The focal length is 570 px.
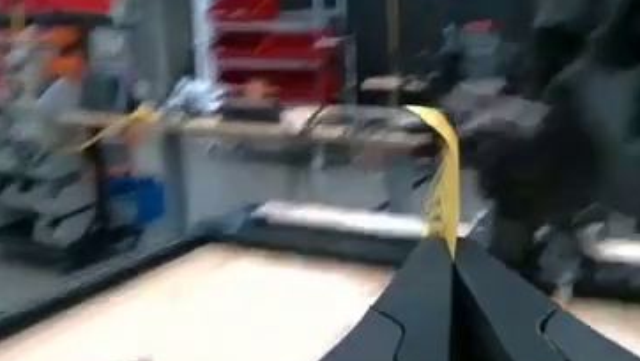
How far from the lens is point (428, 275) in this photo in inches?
3.35

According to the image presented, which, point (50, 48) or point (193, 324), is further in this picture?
point (50, 48)

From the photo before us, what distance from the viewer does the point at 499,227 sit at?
1.795 ft

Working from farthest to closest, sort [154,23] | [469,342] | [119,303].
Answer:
[154,23] > [119,303] > [469,342]

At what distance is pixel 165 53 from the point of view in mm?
5296

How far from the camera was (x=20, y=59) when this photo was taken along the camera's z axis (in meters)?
2.711

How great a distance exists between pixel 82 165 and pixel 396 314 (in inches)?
121.39

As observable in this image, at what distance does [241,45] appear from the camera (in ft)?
15.554

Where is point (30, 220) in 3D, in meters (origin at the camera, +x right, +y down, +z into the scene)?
(-1.403, 0.194, 3.021)

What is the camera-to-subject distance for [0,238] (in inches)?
118.80

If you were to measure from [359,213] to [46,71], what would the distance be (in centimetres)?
239.6

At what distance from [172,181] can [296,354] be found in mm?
2570

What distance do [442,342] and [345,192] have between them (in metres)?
3.673

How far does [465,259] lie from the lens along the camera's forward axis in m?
0.091

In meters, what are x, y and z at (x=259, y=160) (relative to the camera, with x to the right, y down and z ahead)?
(-0.451, -0.159, 4.523)

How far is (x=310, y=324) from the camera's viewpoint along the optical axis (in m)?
0.498

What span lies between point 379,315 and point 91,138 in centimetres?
287.3

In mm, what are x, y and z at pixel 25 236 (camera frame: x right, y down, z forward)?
(-1416, 269, 2998)

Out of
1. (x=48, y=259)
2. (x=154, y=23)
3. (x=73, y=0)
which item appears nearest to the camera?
(x=73, y=0)

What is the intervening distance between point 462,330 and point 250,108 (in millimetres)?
2264

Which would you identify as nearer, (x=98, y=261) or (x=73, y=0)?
(x=73, y=0)

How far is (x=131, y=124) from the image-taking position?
247.0 centimetres

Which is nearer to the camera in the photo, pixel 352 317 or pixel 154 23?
pixel 352 317
